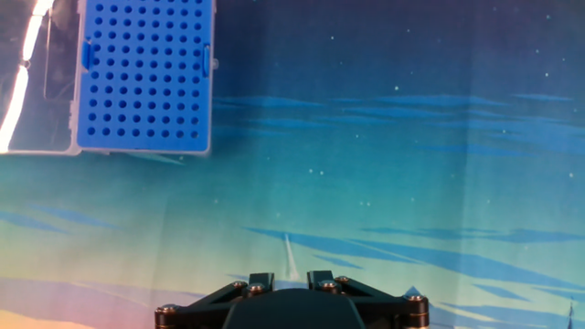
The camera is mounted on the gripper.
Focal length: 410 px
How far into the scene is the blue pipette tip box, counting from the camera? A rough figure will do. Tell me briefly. The distance between the lens and the blue pipette tip box is 27 centimeters.
